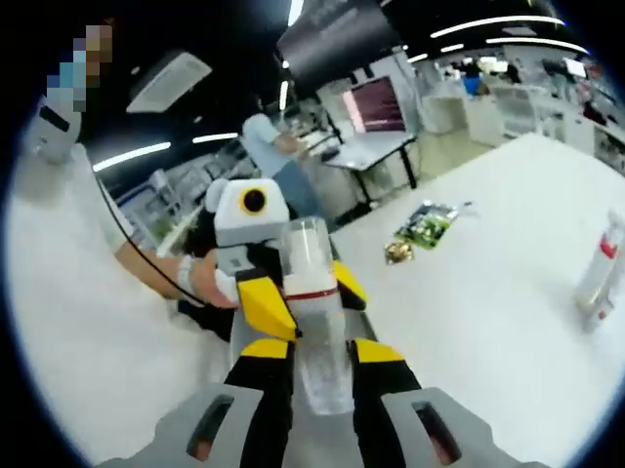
Camera-to-surface at (x=483, y=322) range (centimetres)? Round it. Just the number.
23
Estimate how far from the lens the surface at (x=367, y=164) is. Measure in centimetres. Round it. Just the number.
60
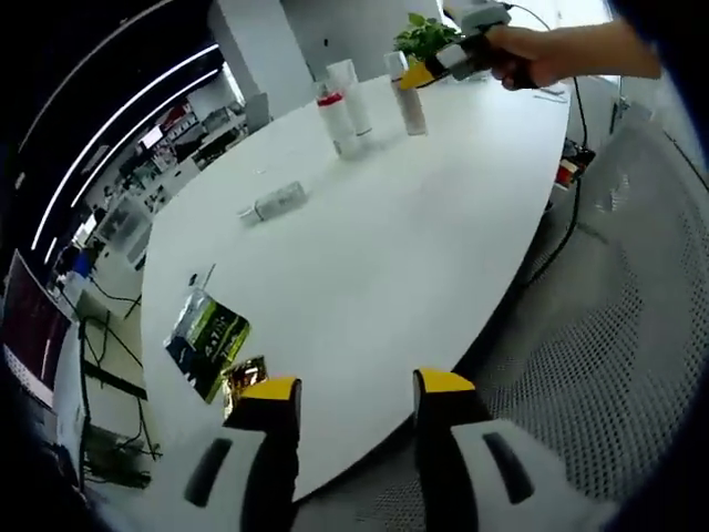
Camera-to-surface at (x=359, y=121) range (centimetres)? Round it. Just the number.
38
Estimate how far from the lens the surface at (x=363, y=162) is. Measure in centimetres. Round it. Just the number.
39
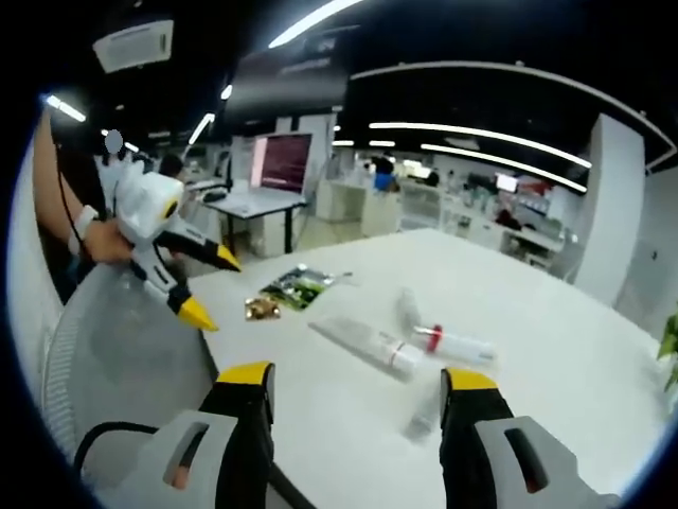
Camera-to-surface at (x=300, y=431) range (centimetres)? Round it. Just the number.
19
Estimate how far from the lens the surface at (x=414, y=310) is. Measure in centimetres. Round it. Just the number.
40
